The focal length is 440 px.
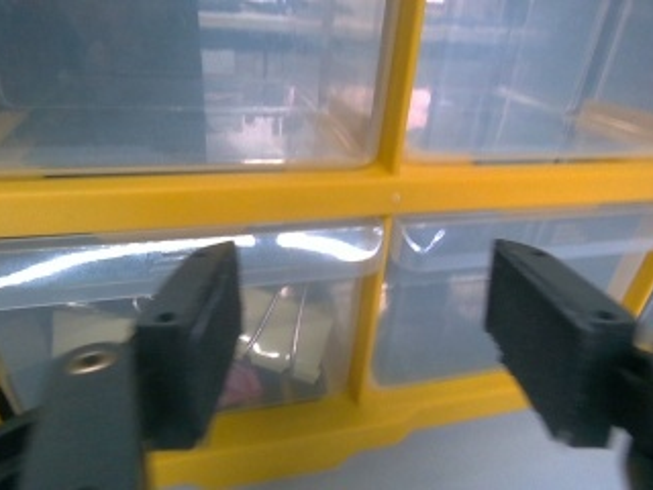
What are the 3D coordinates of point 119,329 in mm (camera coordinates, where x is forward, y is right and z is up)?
(113, -53, -22)

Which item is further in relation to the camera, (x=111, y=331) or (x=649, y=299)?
(x=649, y=299)

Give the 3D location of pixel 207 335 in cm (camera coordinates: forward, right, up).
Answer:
(7.3, -2.0, -1.5)

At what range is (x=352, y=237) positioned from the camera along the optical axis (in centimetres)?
12.8

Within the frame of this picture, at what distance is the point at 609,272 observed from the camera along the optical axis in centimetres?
17.7

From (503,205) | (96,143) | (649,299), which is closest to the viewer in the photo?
(96,143)

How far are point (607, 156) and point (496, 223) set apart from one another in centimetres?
4.7

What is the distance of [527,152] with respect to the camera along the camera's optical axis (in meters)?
0.14

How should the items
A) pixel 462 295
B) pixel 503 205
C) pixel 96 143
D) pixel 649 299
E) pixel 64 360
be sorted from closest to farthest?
pixel 64 360 < pixel 96 143 < pixel 503 205 < pixel 462 295 < pixel 649 299

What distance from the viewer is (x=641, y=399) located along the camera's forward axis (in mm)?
66

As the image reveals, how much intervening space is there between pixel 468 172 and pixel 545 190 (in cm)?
2.8

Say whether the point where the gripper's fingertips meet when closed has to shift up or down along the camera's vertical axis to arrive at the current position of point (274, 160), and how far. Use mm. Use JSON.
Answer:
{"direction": "up", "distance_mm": 30}

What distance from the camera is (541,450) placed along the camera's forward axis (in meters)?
0.19

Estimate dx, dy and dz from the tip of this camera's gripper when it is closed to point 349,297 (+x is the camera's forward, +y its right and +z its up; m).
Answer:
(0.038, -0.001, -0.010)

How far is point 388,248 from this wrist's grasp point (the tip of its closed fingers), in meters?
0.02

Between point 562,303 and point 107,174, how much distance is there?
104 mm

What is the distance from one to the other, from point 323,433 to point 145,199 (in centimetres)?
10.6

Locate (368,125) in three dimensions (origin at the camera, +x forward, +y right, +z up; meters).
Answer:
(0.120, 0.011, 0.032)

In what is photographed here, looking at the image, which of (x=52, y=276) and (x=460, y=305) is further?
(x=460, y=305)

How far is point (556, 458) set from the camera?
0.606 ft

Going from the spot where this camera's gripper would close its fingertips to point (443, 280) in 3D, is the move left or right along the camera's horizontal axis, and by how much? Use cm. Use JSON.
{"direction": "right", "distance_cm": 3.3}

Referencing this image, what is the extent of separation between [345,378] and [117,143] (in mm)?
114

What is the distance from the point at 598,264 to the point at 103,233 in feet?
0.57

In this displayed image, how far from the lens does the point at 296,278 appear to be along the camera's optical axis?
0.408 feet

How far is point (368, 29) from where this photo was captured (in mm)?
111

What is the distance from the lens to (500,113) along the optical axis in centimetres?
13.3

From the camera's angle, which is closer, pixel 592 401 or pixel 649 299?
pixel 592 401
